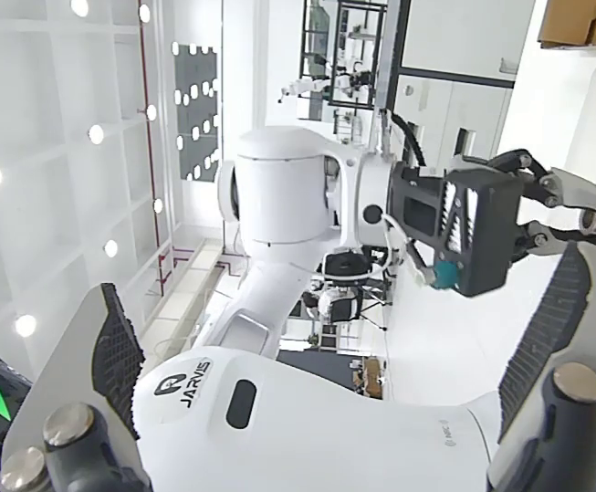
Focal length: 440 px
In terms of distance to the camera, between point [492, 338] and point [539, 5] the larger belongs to point [492, 338].
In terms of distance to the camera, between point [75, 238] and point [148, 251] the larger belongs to point [148, 251].
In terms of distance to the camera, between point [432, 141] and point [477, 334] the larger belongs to point [477, 334].
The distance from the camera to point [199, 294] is 22.7 ft.
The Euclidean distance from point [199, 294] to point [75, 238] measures 6.7 ft.
